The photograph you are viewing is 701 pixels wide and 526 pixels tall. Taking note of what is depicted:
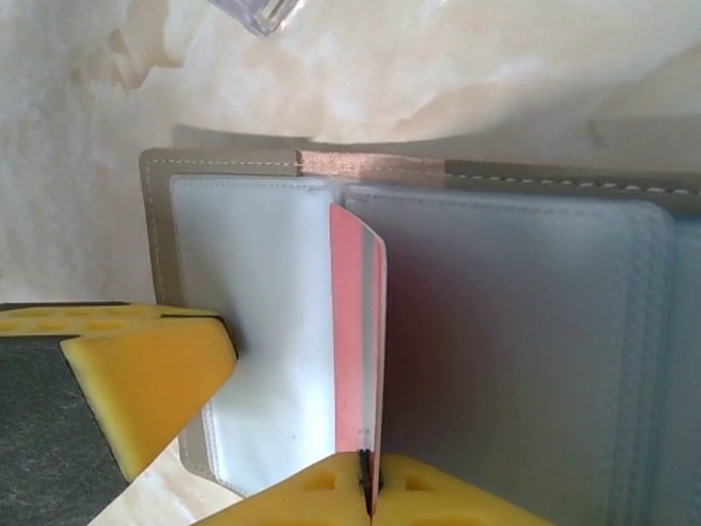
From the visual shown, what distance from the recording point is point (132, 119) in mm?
184

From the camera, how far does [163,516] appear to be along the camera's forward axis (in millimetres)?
223

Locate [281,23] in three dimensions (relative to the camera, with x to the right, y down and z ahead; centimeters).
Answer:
(-1.6, -5.5, 12.8)

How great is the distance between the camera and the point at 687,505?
79mm

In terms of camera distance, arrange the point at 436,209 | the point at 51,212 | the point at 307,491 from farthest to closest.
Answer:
the point at 51,212
the point at 436,209
the point at 307,491

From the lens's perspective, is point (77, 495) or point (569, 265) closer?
point (569, 265)

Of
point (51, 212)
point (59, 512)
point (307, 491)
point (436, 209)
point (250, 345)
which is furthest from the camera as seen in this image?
point (51, 212)

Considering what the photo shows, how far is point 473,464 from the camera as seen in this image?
0.102 meters

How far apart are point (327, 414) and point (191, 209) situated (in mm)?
69

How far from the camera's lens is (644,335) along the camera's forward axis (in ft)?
0.256

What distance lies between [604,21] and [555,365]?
0.173 feet

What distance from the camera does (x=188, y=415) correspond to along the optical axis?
0.136 m

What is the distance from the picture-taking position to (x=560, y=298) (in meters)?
0.085

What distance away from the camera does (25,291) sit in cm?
29.7

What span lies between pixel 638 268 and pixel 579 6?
40 millimetres

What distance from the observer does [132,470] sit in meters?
0.124

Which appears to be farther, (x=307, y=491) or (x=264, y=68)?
(x=264, y=68)

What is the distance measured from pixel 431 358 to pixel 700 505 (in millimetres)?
49

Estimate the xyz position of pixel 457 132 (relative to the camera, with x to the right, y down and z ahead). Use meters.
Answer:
(0.020, -0.024, 0.101)

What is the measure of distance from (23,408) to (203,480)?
0.291ft

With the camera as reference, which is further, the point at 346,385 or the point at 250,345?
the point at 250,345

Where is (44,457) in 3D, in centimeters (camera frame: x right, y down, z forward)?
(-6.7, 4.2, 12.0)

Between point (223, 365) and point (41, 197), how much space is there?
0.165 metres
